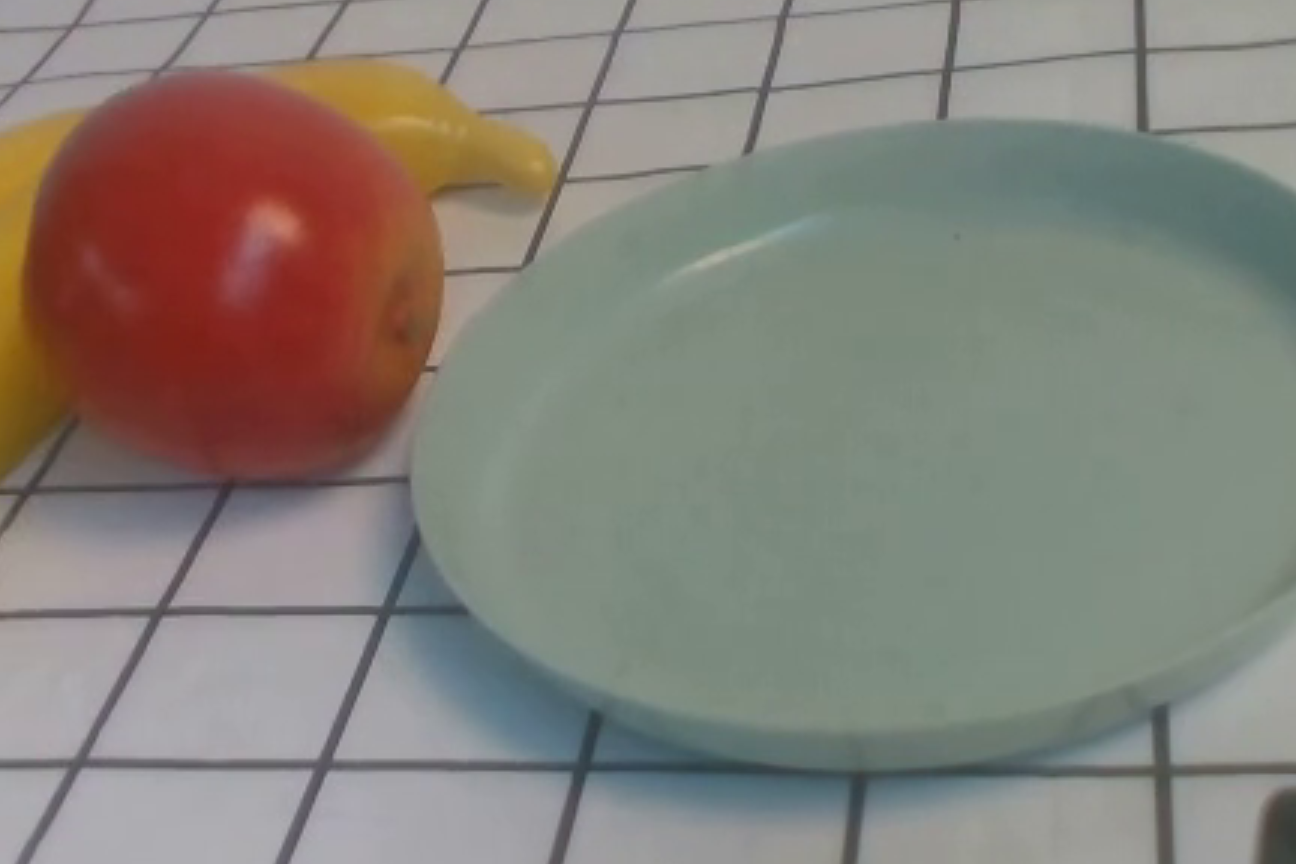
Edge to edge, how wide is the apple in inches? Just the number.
3.2
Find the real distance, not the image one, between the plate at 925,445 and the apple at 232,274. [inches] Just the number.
5.4
